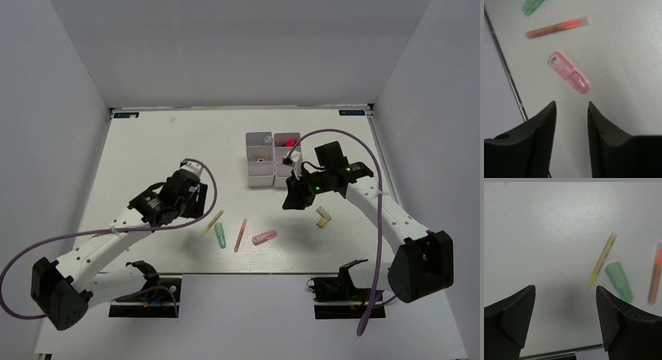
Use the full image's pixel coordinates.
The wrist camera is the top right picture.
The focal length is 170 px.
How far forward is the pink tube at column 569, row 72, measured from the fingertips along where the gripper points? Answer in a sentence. The approach depth from the fingertips to the pink tube at column 569, row 72 is about 117mm.
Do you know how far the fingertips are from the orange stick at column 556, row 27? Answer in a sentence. The orange stick at column 556, row 27 lies roughly 184mm from the fingertips.
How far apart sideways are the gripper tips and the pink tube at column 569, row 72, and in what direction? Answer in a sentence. Relative to the jaws, the side-to-side position of the pink tube at column 569, row 72 is 11mm to the left.
